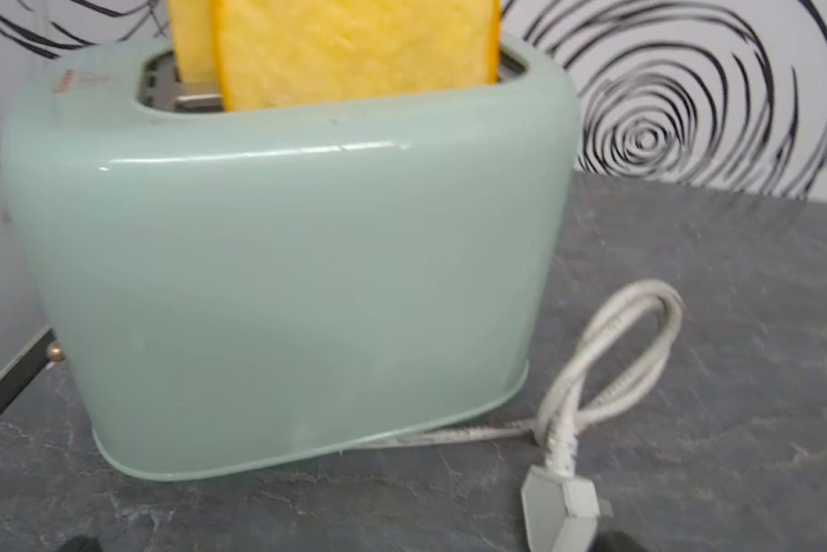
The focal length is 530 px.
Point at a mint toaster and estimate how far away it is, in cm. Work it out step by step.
Pixel: (289, 269)
Edges: (27, 261), (550, 257)
Size in the image = sqrt((550 - 27)^2 + (261 - 257)^2) = 523 px
True size: about 19.2 cm
Depth = focal length * true size / size in the image = 530 * 19.2 / 523 = 19.5 cm
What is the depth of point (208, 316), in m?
0.185
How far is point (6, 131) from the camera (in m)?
0.165
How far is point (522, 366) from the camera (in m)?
0.257
